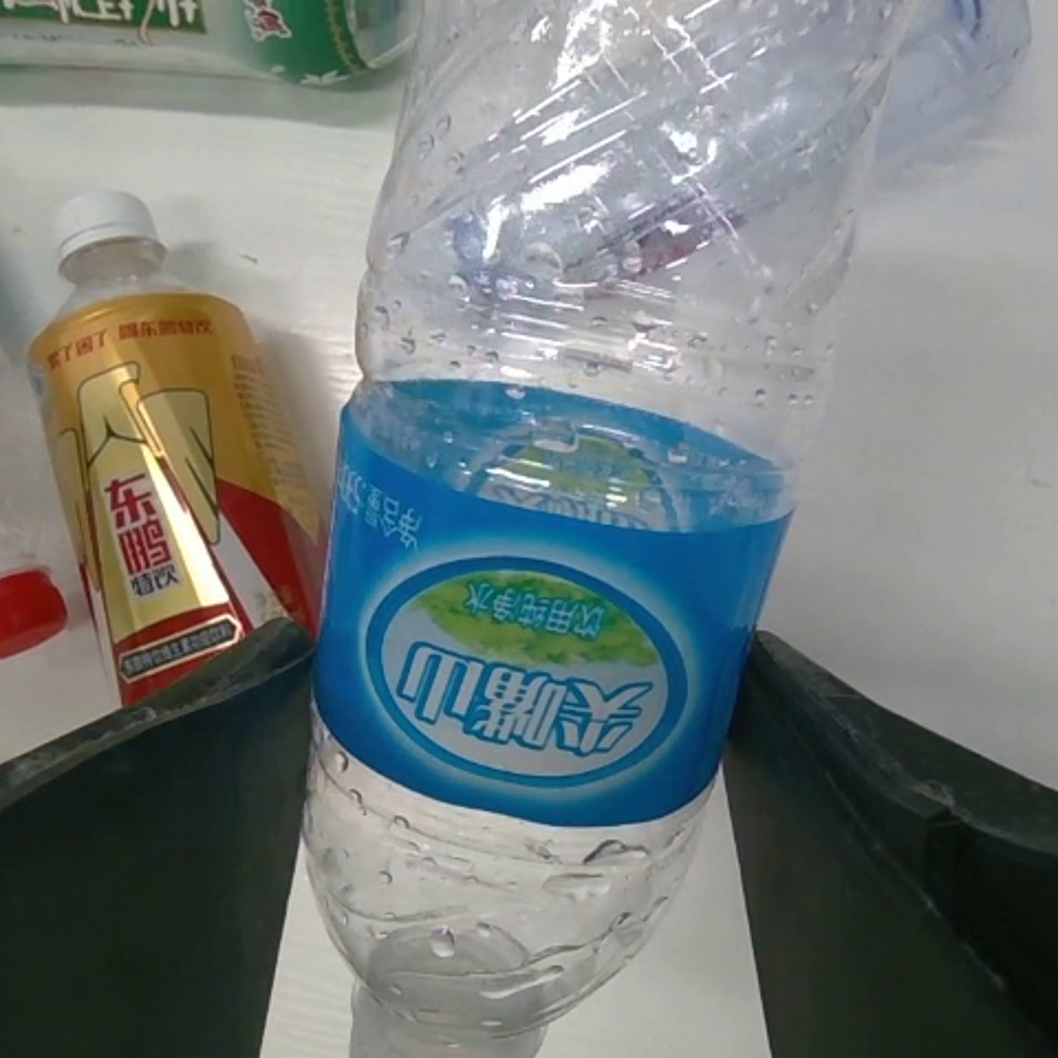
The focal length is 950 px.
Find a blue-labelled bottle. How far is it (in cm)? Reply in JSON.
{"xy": [613, 225], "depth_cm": 10.9}
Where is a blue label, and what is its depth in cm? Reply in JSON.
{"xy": [536, 629], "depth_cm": 10.4}
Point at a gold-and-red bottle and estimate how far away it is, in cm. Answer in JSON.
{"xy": [186, 494], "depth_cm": 25.5}
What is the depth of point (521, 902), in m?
0.121
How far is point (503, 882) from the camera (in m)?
0.119
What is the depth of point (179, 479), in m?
0.256
